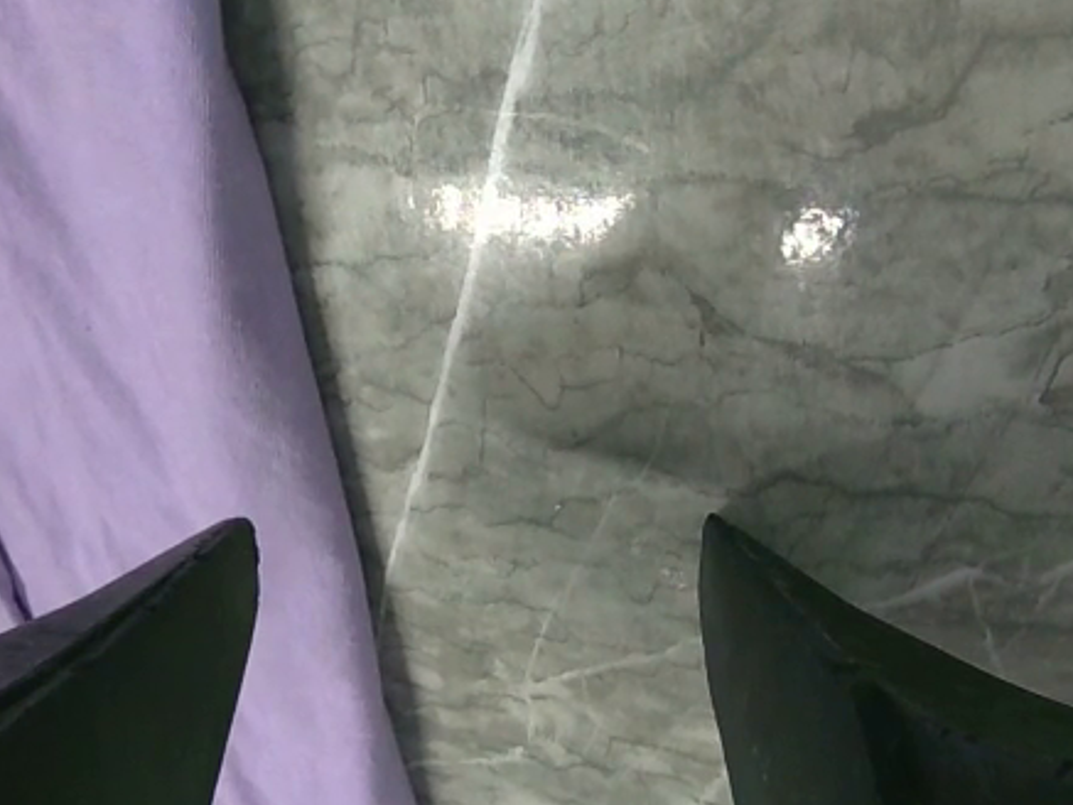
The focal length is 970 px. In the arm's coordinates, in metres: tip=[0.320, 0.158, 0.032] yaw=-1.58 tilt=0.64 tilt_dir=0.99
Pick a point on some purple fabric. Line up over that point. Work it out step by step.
Purple fabric: pixel (1, 293)
Spot straight below the gripper: (540, 479)
Error right in the image ≈ -0.138 m
Error up in the image ≈ 0.006 m
Image right, in the arm's axes = (cos(yaw), sin(yaw)) = (cos(-1.58), sin(-1.58)) = (-0.009, -1.000)
Image up, in the arm's axes = (-sin(yaw), cos(yaw)) = (1.000, -0.009)
Move = error right * image right + error up * image up = -0.138 * (-0.009, -1.000) + 0.006 * (1.000, -0.009) = (0.007, 0.138) m
New position = tip + move = (0.320, 0.158) + (0.007, 0.138) = (0.327, 0.296) m
Distance to move = sqrt(0.007^2 + 0.138^2) = 0.138 m
Lined up before moving (within 0.02 m)? 0.138 >= 0.02, so no
